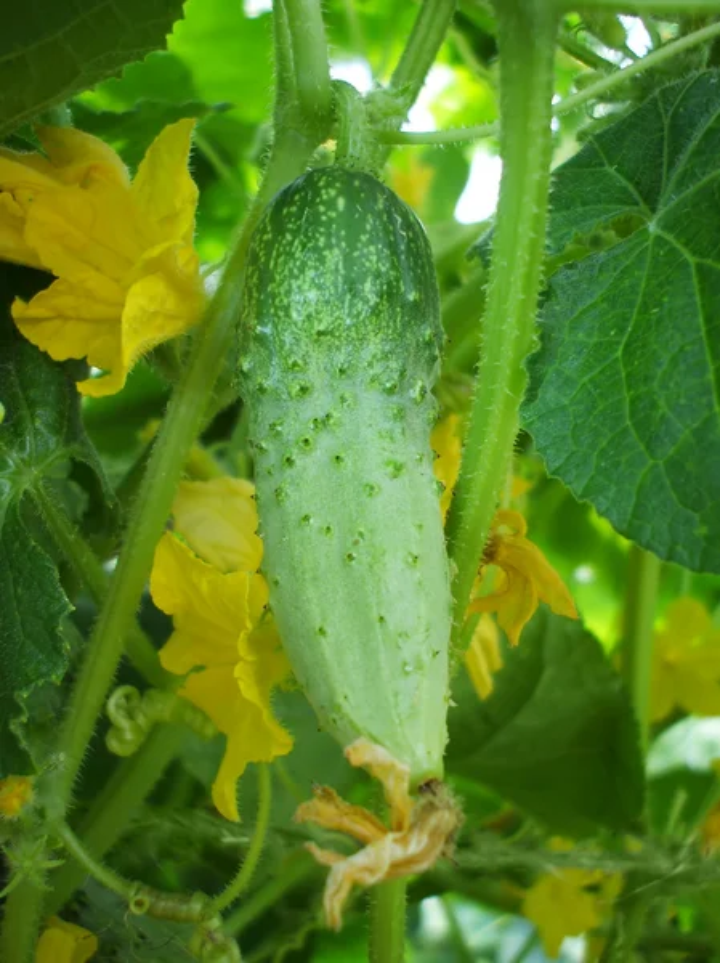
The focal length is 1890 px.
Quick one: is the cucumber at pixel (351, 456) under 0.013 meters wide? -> No
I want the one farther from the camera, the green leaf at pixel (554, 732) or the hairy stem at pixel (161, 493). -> The green leaf, by depth.
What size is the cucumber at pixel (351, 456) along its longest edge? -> Best guess, 10 centimeters.
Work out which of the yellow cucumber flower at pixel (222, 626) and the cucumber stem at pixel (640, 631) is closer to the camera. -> Pretty sure it's the yellow cucumber flower.
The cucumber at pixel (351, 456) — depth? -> Estimated at 29 centimeters.
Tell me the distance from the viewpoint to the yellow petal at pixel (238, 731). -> About 33 centimeters from the camera.
